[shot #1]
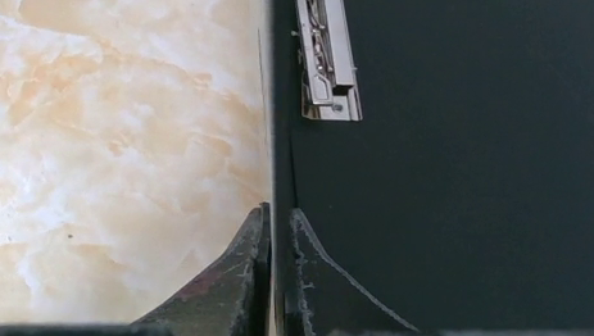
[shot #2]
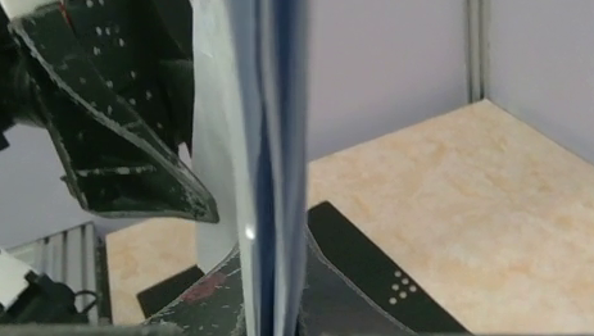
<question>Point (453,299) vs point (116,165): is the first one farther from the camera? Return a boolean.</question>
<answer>True</answer>
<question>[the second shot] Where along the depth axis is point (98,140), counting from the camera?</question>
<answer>The camera is 0.260 m from point (98,140).</answer>
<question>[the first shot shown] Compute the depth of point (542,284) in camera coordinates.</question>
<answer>Roughly 0.256 m.</answer>
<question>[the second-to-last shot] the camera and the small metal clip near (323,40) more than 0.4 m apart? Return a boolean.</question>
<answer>False</answer>
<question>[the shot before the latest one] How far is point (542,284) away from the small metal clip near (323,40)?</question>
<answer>Around 0.156 m, point to point.</answer>
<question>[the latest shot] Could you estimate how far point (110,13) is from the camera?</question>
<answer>Around 0.275 m.</answer>
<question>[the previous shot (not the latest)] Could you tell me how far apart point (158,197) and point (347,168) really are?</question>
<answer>Roughly 0.085 m.</answer>
